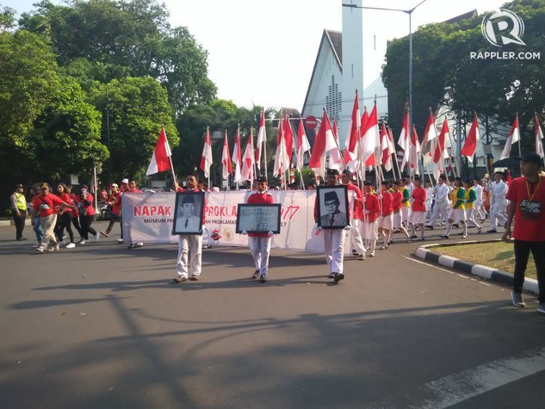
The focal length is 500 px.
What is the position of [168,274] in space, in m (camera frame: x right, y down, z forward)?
(-1.94, 1.30, 9.28)

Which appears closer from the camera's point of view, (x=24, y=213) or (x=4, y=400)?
(x=4, y=400)

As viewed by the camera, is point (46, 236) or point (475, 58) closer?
point (46, 236)

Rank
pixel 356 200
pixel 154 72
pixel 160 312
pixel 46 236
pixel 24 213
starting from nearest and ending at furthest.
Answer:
pixel 160 312 < pixel 356 200 < pixel 46 236 < pixel 24 213 < pixel 154 72

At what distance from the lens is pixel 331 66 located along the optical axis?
186 ft

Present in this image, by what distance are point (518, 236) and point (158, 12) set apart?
52.8 meters

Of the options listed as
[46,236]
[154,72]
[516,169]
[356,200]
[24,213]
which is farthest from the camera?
[154,72]

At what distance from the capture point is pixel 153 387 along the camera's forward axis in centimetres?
398

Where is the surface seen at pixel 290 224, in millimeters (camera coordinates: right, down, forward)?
(425, 467, 11743)

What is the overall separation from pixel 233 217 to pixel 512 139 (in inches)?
443

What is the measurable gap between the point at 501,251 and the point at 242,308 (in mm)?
6477

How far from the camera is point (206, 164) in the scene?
18451 mm

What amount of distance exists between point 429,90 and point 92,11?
3181cm

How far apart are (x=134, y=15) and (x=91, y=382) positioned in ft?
171

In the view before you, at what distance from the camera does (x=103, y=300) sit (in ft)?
23.3

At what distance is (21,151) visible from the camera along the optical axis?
27.0m

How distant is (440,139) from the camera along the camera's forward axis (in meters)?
16.5

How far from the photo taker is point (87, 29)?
154 feet

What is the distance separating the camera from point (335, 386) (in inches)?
155

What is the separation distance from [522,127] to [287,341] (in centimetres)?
3256

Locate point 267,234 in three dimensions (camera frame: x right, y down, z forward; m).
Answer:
(-0.09, 0.51, 8.50)

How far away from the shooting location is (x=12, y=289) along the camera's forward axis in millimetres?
7992

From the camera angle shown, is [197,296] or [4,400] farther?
[197,296]
